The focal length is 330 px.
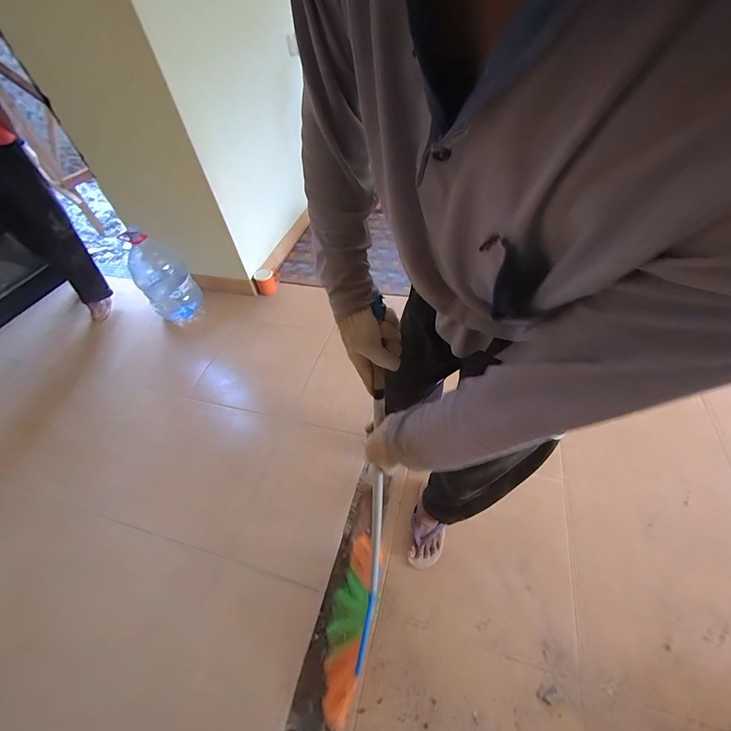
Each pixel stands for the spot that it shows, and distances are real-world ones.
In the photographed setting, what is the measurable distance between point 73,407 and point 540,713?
1.91 meters

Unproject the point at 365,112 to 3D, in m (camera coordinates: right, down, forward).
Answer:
(0.000, -0.186, 0.242)

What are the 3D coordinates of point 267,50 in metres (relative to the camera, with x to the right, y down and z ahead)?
(-0.490, -1.576, 1.647)

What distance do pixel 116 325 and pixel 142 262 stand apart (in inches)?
15.36

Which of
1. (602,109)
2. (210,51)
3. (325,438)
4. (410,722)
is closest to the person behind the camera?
(602,109)

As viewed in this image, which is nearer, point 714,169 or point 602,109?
point 714,169

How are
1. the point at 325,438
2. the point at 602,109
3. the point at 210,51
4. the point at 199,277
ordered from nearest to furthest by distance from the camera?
the point at 602,109 < the point at 325,438 < the point at 210,51 < the point at 199,277

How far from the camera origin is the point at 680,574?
0.90 metres

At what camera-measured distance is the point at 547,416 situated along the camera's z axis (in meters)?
0.27

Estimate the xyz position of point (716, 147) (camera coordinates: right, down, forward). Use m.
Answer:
(0.112, -0.070, 0.105)

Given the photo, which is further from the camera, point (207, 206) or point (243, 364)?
point (207, 206)

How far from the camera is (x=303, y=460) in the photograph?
1181 mm

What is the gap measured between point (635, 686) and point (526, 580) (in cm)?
27.7

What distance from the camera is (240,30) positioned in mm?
1481

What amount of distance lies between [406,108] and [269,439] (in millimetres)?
1163

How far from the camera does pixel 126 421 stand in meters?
1.40

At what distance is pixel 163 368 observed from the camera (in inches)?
62.39

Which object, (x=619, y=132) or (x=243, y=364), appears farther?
(x=243, y=364)

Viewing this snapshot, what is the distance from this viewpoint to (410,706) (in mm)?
776

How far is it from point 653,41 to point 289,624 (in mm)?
1206

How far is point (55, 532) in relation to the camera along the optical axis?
111.9 cm

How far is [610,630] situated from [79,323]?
2.52 meters

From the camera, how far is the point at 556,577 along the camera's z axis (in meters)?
0.92
